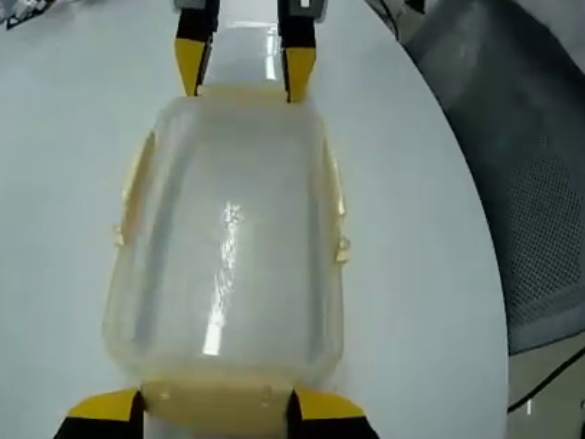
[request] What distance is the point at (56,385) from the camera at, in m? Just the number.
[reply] 0.123
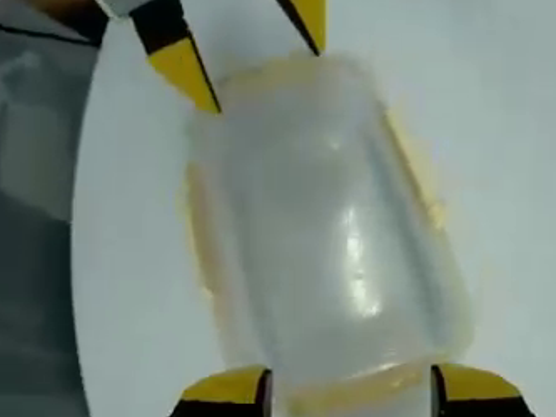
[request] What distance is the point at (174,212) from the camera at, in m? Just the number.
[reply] 0.261
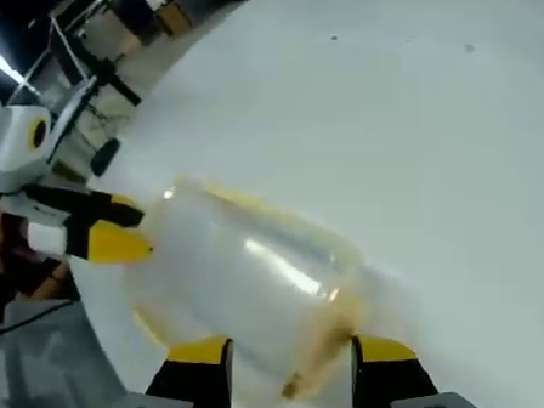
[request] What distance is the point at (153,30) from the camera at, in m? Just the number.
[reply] 4.074
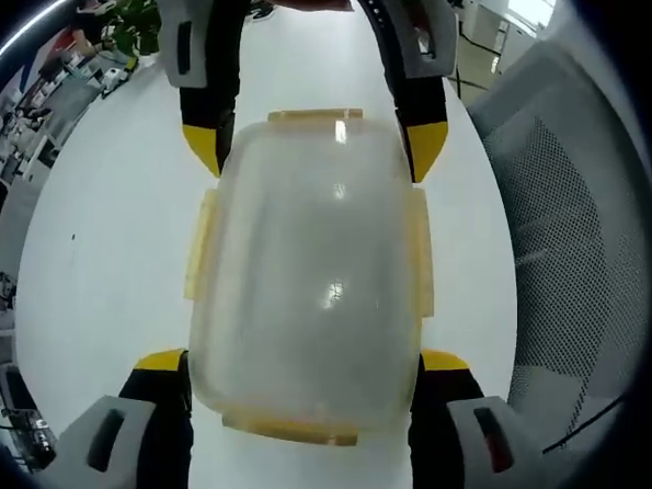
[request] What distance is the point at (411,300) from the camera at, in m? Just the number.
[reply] 0.105
